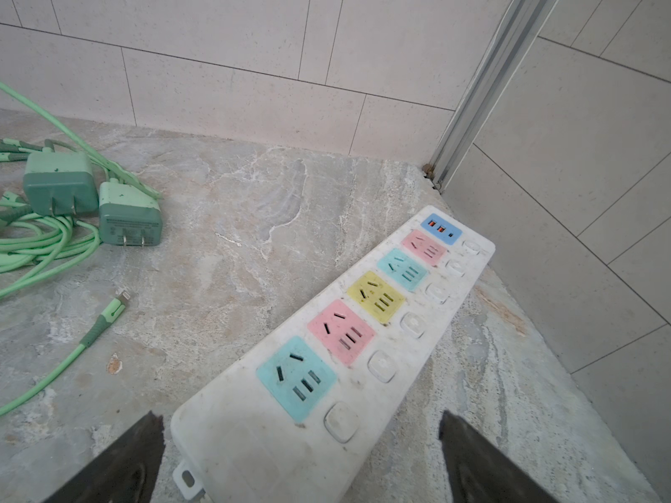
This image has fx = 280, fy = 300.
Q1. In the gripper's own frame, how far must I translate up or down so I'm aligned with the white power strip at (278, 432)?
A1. Shift 4.5 cm down.

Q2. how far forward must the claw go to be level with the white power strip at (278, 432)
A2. About 3.1 cm along the axis.

